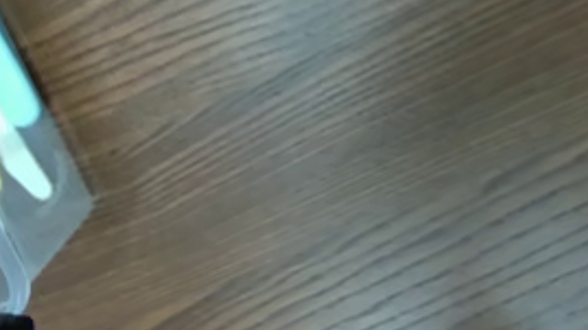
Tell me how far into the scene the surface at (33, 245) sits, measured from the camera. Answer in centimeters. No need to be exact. 33 cm.
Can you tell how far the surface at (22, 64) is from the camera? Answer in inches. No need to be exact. 14 in.
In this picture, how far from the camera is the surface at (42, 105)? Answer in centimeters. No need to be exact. 37 cm.
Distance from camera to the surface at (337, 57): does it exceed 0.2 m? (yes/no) Yes.
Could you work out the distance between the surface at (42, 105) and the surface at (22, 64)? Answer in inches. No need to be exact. 1 in.
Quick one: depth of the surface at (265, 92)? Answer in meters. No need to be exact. 0.35 m.
